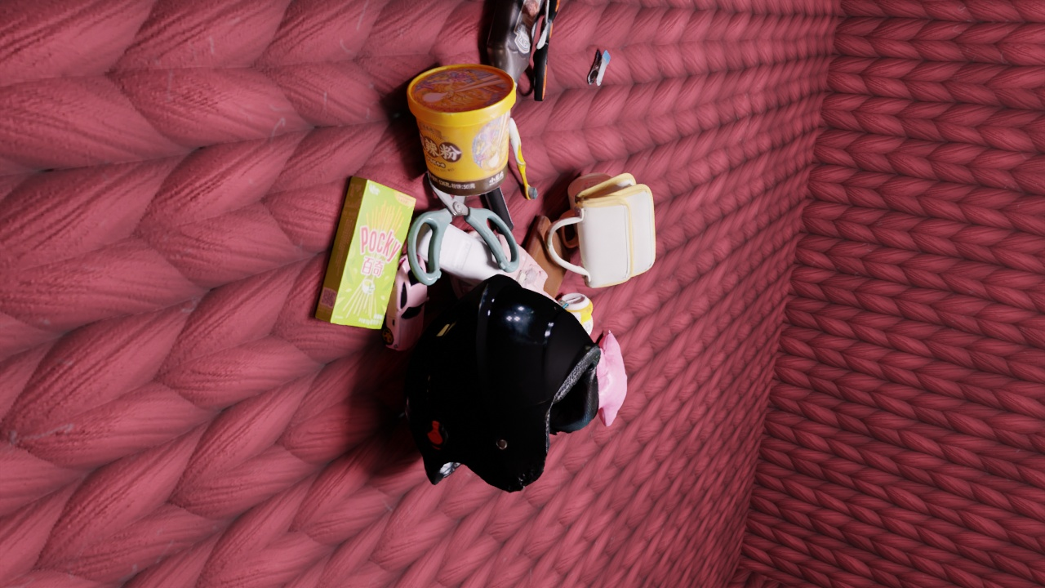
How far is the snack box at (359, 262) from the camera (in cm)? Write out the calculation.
Opposite edges: (386, 185), (347, 326)
True size parallel to the image plane ~ 15.9 cm
Size in pixels = sqrt((386 - 347)**2 + (326 - 185)**2) = 146 px
Focal length ~ 750 px
Distance from the camera = focal length * true size / size in pixels = 750 * 15.9 / 146 = 81.7 cm
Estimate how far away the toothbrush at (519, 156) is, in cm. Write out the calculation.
Opposite edges: (510, 120), (535, 199)
True size parallel to the image plane ~ 11.3 cm
Size in pixels = sqrt((535 - 510)**2 + (199 - 120)**2) = 83 px
Distance from the camera = focal length * true size / size in pixels = 750 * 11.3 / 83 = 102.1 cm
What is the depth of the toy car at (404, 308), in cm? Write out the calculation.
Opposite edges: (407, 257), (386, 346)
True size parallel to the image plane ~ 10.9 cm
Size in pixels = sqrt((407 - 386)**2 + (346 - 257)**2) = 91 px
Distance from the camera = focal length * true size / size in pixels = 750 * 10.9 / 91 = 89.8 cm
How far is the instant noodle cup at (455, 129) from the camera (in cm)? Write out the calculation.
Opposite edges: (460, 64), (460, 195)
True size parallel to the image plane ~ 14.9 cm
Size in pixels = 195 - 64 = 131 px
Distance from the camera = focal length * true size / size in pixels = 750 * 14.9 / 131 = 85.3 cm
